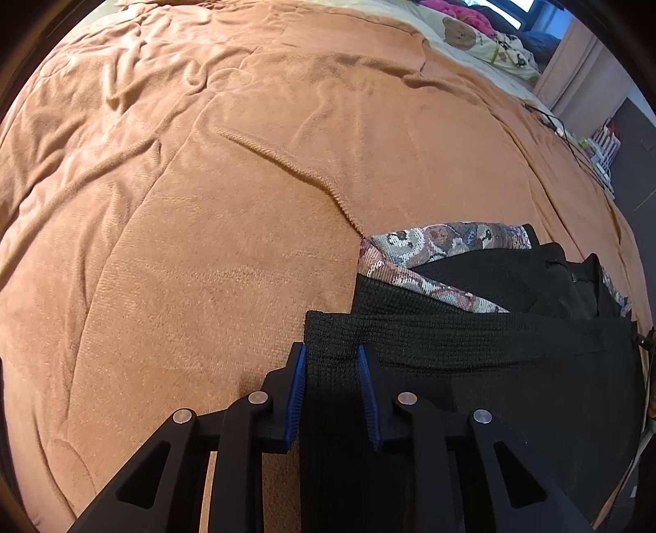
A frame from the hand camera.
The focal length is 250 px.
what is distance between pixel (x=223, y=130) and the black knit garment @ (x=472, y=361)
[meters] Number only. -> 0.239
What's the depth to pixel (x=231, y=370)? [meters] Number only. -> 0.103
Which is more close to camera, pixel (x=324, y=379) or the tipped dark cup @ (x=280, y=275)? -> No tipped dark cup in this image.
